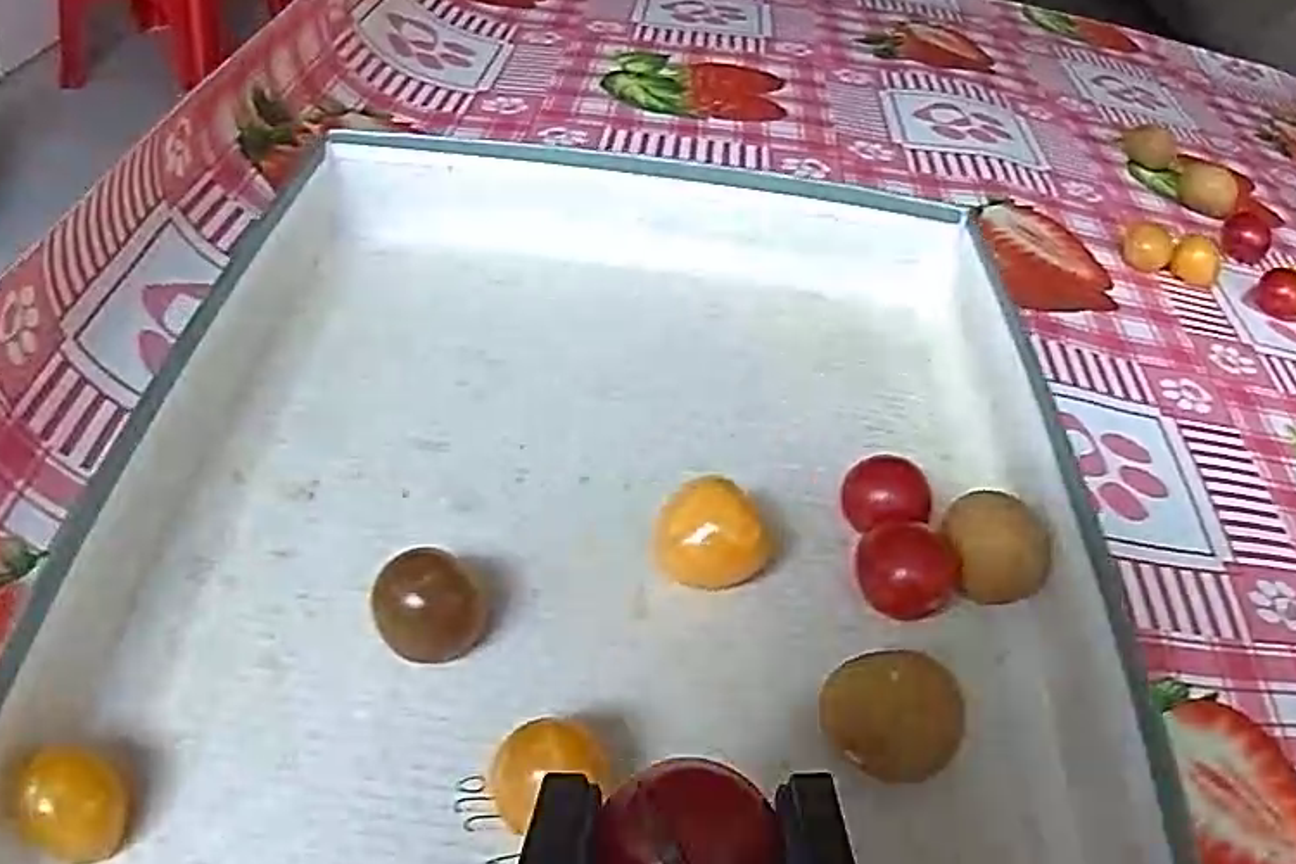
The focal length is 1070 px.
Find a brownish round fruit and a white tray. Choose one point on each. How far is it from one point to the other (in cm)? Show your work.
Brownish round fruit: at (895, 711), depth: about 19.1 cm
White tray: at (491, 353), depth: about 28.7 cm
Difference across the image: about 12.3 cm
Depth difference = 28.7 - 19.1 = 9.6 cm
Straight-line distance = sqrt(difference across the image^2 + depth difference^2) = sqrt(12.3^2 + 9.6^2) = 15.6 cm
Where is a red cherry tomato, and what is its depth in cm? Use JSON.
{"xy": [885, 493], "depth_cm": 24.0}
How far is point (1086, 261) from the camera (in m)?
0.38
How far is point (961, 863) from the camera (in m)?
0.19
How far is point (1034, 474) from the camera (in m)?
0.25
